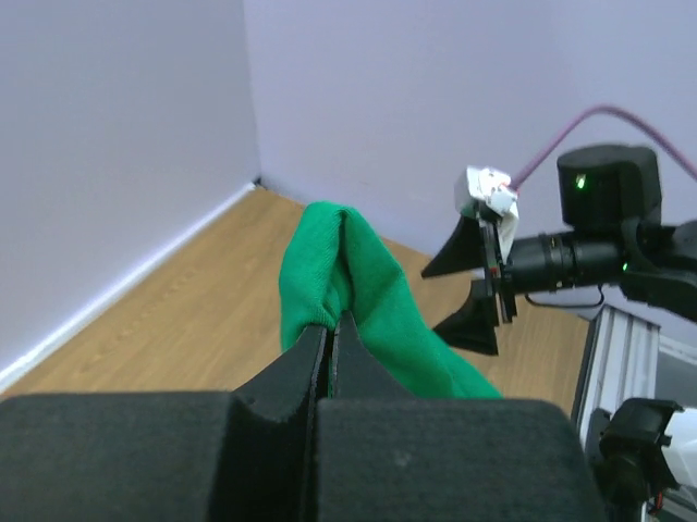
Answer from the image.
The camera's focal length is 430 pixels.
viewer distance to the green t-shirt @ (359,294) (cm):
14.5
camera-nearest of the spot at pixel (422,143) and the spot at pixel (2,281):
spot at pixel (2,281)
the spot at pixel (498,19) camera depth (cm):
56.1
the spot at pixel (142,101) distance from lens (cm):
62.9
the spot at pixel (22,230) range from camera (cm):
55.2
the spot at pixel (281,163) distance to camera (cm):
92.4
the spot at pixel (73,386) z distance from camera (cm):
59.3
